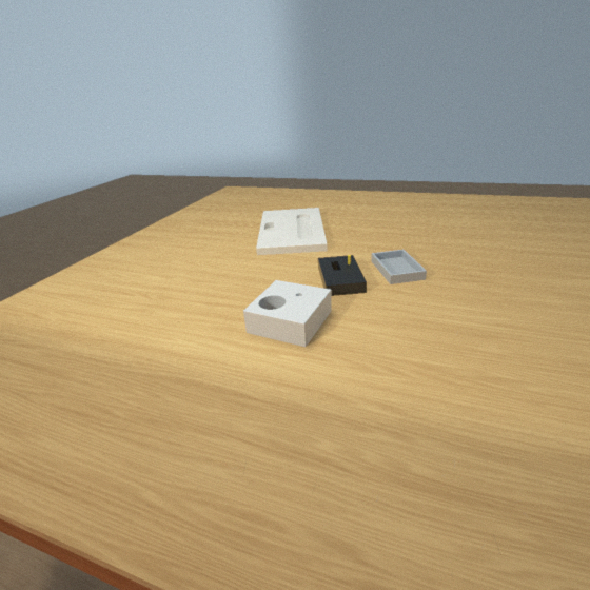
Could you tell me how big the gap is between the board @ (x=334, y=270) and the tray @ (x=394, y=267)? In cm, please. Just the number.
3.1
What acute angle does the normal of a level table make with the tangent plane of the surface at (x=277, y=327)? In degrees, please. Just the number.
0
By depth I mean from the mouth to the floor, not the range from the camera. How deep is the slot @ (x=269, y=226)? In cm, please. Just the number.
1.1
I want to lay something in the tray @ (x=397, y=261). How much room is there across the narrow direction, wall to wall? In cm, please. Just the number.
4.6
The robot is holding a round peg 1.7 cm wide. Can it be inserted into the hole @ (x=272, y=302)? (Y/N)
Y
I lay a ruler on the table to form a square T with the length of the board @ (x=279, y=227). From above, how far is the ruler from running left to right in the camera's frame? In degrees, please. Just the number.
1
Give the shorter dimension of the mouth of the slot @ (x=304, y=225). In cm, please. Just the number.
2.7
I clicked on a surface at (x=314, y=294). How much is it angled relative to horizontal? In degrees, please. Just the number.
0
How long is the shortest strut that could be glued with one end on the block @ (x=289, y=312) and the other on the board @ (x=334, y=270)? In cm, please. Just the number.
3.2
